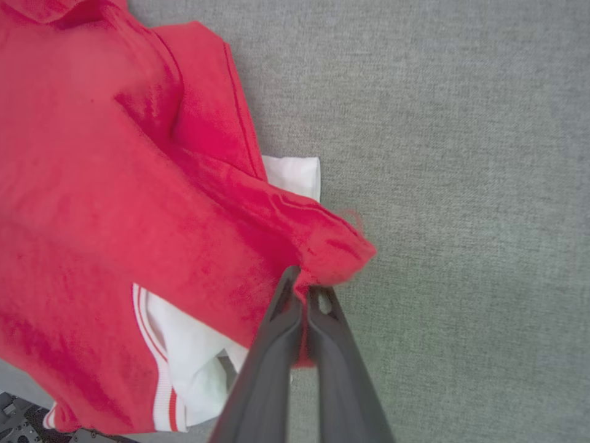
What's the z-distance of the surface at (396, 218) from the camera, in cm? I'd say 13 centimetres.
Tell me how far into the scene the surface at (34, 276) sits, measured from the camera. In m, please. The surface at (34, 276) sits about 0.18 metres away.
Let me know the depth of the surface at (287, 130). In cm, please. The surface at (287, 130) sits about 15 centimetres away.
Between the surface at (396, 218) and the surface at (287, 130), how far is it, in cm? Just about 7 centimetres.
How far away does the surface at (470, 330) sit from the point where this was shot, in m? Maybe 0.13 metres.
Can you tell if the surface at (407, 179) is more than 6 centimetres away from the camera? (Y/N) Y.
